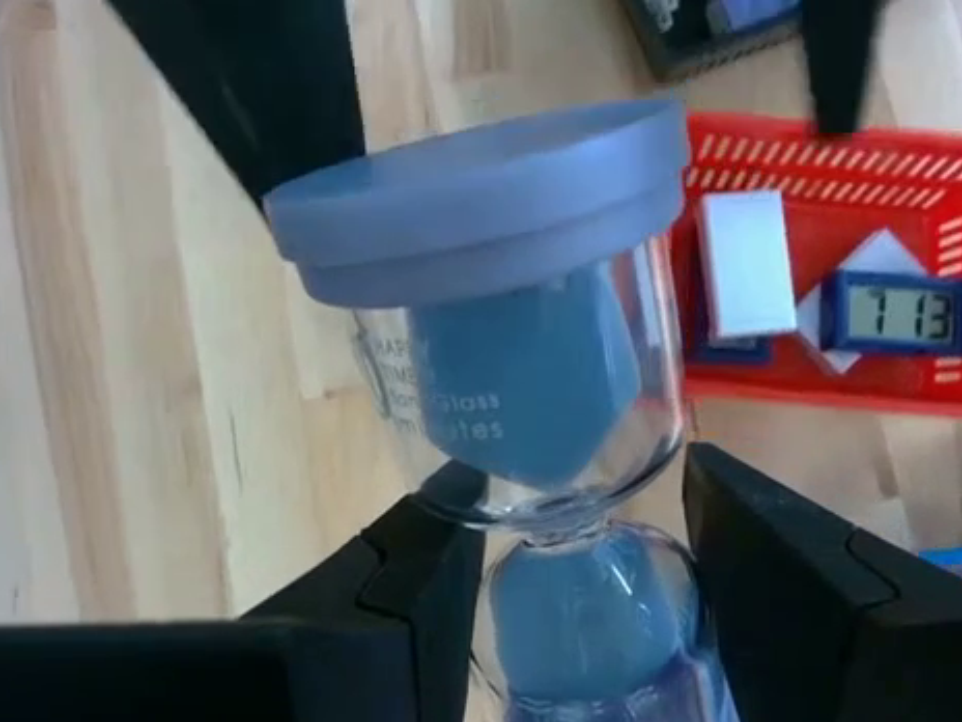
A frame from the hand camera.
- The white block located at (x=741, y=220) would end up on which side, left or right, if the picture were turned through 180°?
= left
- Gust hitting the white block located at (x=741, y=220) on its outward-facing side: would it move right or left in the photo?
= left
